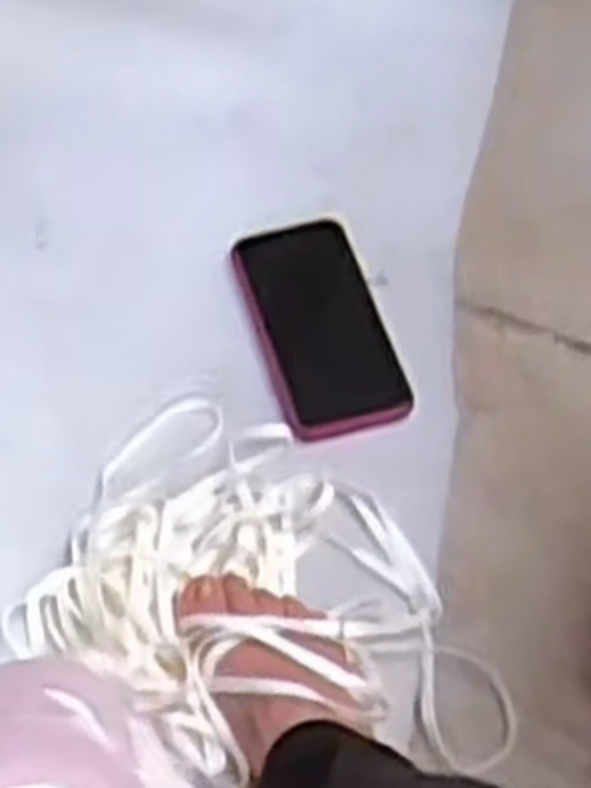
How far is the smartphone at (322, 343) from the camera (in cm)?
95.1
